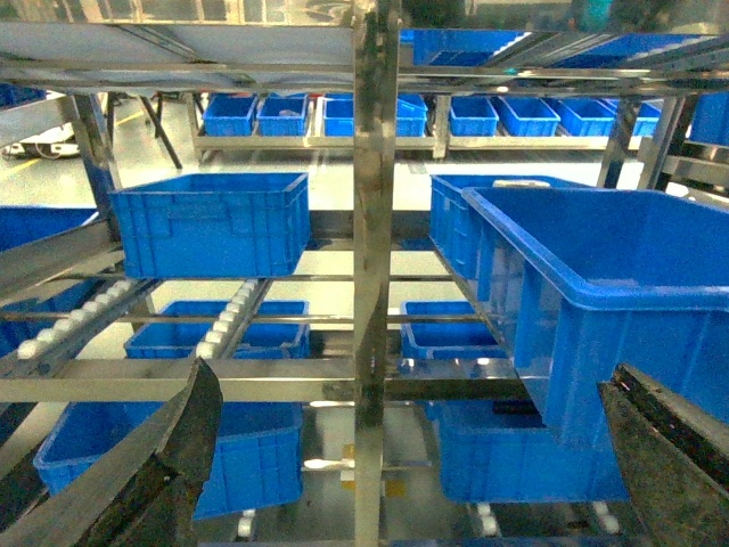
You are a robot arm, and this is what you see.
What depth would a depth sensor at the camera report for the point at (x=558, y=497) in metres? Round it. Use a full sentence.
The point at (x=558, y=497) lies at roughly 0.87 meters from the camera.
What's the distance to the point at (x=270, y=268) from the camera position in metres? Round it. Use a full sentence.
The point at (x=270, y=268) has a depth from the camera of 0.87 meters.
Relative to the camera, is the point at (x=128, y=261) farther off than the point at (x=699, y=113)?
nope
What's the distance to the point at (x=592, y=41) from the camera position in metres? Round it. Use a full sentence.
From the viewpoint of this photo, the point at (x=592, y=41) is 0.47 meters away.
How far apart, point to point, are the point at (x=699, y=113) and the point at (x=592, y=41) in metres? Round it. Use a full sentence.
The vector from the point at (x=699, y=113) to the point at (x=592, y=41) has a length of 0.99 meters.
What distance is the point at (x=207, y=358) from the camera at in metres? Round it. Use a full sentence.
By my estimate, the point at (x=207, y=358) is 0.60 meters from the camera.
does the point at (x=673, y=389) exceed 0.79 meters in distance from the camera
nope
